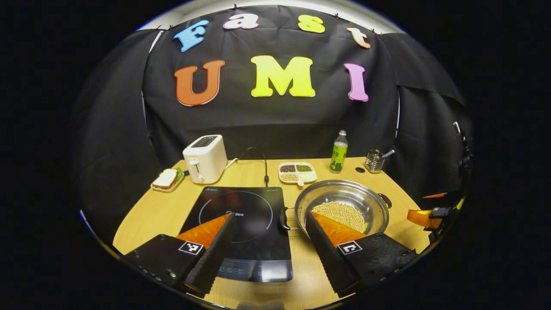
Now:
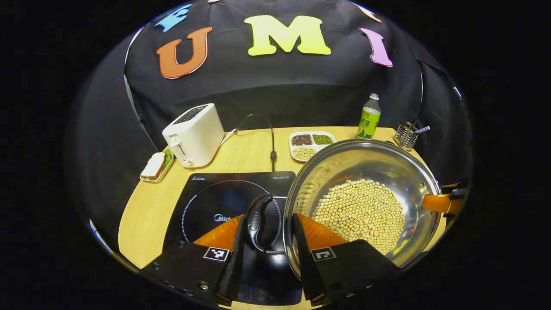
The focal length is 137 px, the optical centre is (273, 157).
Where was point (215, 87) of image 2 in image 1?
[223, 121]
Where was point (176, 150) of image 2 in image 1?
[192, 168]
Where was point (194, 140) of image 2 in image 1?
[208, 162]
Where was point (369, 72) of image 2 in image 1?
[347, 109]
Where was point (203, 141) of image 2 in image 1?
[214, 164]
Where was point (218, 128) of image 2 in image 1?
[223, 155]
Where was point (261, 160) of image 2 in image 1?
[257, 181]
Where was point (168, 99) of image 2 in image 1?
[181, 123]
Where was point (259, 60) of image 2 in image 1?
[259, 100]
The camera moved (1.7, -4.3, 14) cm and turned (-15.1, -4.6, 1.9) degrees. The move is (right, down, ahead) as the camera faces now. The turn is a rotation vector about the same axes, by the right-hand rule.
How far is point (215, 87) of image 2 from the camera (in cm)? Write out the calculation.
In image 1: (223, 121)
Lens distortion: too large to triangulate
Depth by eye ≈ 47.2 cm
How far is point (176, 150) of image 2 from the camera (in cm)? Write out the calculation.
In image 1: (192, 168)
Lens distortion: too large to triangulate
Depth by eye ≈ 33.1 cm
